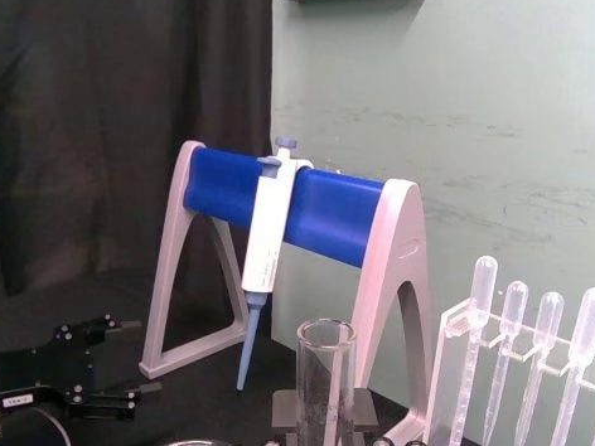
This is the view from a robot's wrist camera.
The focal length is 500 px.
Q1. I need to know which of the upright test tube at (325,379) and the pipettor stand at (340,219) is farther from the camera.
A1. The pipettor stand

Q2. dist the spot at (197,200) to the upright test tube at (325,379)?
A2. 17.2 in

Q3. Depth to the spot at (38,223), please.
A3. 31.4 in

